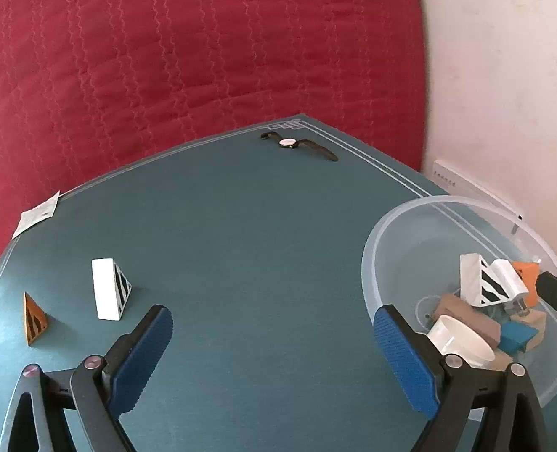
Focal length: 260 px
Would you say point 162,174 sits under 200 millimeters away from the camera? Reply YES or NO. NO
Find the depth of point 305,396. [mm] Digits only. 140
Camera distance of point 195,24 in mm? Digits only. 410
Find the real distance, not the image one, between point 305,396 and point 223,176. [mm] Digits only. 324
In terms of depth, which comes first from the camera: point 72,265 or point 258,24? point 72,265
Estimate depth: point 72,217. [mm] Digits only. 362
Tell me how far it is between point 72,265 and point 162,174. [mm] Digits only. 229
